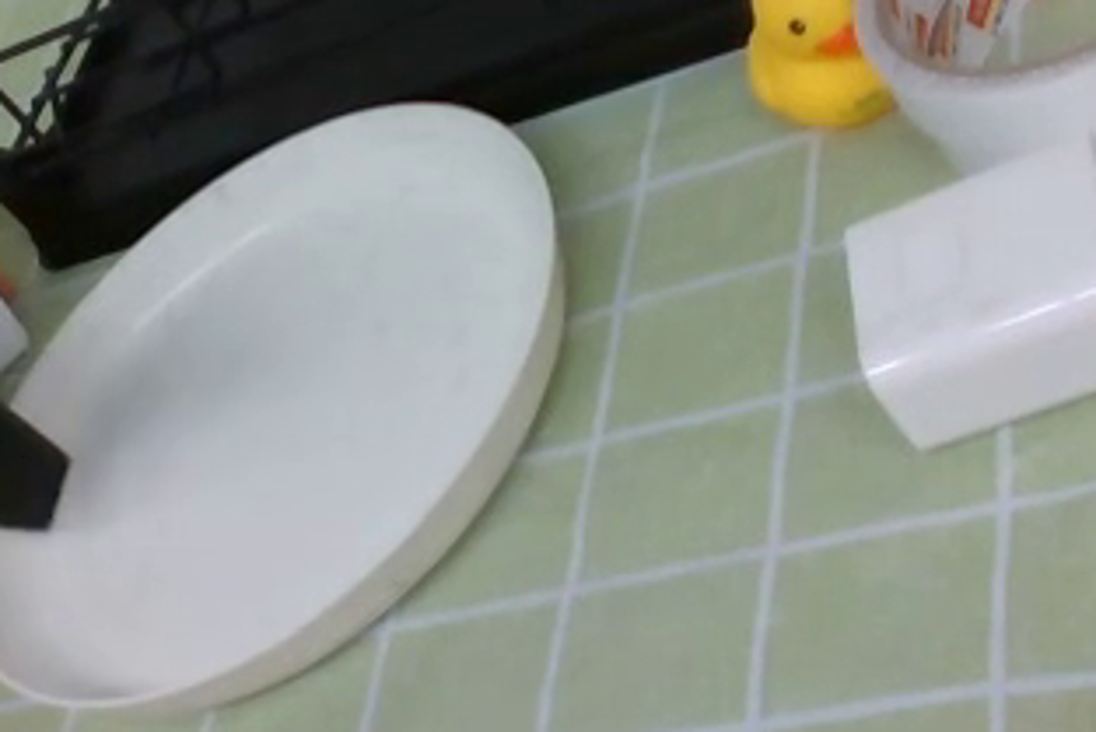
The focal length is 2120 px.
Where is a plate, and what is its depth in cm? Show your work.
Position in the image: (292, 397)
Edges: (9, 682), (534, 157)
Span in the image = sqrt((534 - 9)^2 + (682 - 157)^2) = 742 px
Physical span ≈ 18.6 cm
Distance from the camera = focal length * physical span / span in the image = 2120 * 18.6 / 742 = 53.1 cm
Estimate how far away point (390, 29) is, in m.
0.61
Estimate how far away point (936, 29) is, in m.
0.47
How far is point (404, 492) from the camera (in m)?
0.50
